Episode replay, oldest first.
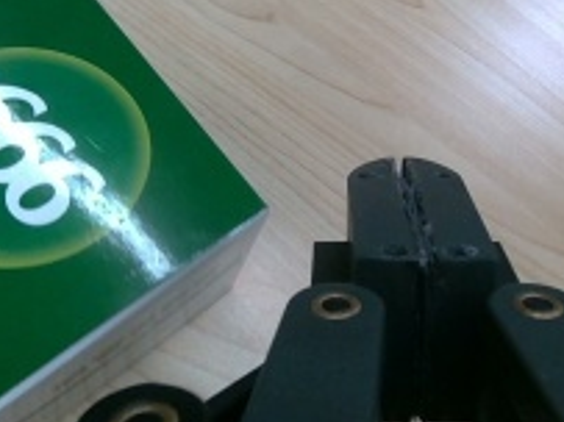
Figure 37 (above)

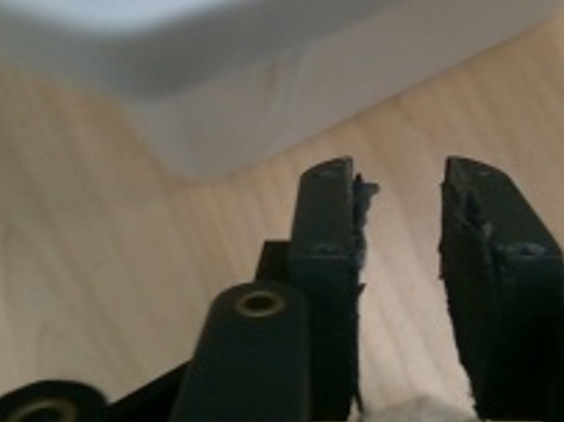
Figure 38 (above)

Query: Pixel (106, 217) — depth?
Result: around 7.5 inches
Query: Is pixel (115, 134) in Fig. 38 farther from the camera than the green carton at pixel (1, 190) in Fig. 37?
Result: yep
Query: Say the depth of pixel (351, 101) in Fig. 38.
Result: around 7.1 inches
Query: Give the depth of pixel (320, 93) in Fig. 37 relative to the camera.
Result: around 9.9 inches
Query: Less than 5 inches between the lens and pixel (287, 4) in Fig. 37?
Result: nope
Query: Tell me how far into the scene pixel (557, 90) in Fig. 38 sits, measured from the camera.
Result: around 8.1 inches
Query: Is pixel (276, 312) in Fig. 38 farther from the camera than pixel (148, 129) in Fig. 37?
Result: nope
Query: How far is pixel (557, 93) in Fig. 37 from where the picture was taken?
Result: around 11.1 inches
